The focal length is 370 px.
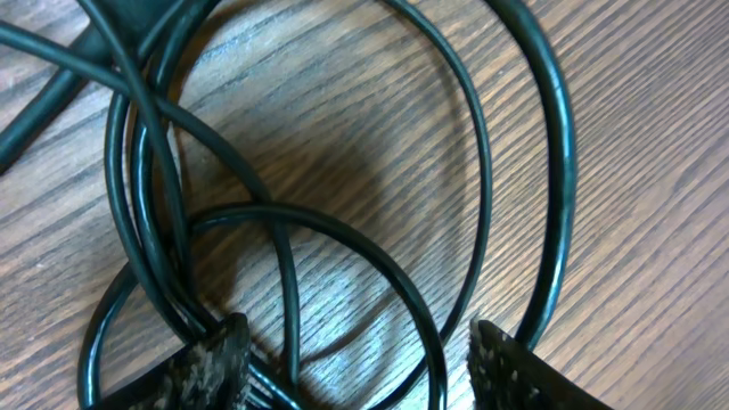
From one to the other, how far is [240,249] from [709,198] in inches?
7.43

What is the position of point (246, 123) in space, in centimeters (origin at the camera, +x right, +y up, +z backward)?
(-3.2, 2.2, -10.0)

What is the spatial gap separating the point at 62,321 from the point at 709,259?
0.244m

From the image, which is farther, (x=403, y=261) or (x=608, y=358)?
(x=608, y=358)

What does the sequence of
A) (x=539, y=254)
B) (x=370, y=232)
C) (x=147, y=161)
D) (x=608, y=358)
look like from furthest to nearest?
(x=608, y=358)
(x=539, y=254)
(x=370, y=232)
(x=147, y=161)

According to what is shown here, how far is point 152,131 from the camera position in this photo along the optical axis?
88mm

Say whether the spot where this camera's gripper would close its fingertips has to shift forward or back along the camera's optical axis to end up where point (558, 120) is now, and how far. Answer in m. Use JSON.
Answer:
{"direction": "back", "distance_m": 0.022}

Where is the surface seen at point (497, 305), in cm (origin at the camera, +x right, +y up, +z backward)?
(4.9, -3.7, -13.7)

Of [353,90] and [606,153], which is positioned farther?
[606,153]

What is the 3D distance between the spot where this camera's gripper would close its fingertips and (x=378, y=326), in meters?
0.031

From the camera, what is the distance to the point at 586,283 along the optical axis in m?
0.147

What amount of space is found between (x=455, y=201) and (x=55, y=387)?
5.05 inches

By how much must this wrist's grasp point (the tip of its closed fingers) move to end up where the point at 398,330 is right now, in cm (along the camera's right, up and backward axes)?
(1.2, -0.9, -3.2)

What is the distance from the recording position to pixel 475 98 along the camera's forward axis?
112 millimetres

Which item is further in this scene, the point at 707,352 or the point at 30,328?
the point at 707,352

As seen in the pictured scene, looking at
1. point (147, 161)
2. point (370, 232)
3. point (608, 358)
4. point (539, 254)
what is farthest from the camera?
point (608, 358)

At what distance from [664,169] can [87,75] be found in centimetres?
19.3

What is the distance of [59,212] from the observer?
0.304 feet

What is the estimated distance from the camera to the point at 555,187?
76 millimetres

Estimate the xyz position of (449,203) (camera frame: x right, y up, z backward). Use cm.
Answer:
(2.8, 0.1, -12.2)

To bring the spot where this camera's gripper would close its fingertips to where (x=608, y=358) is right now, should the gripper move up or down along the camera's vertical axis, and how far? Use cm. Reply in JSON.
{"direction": "down", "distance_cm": 3.3}

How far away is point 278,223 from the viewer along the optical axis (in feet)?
0.345

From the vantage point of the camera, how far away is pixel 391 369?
13.0 centimetres

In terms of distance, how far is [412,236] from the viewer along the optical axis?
0.398 feet

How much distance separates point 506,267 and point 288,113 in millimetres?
92

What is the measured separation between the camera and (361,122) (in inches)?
4.27

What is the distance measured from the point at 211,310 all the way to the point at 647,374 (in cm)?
19.2
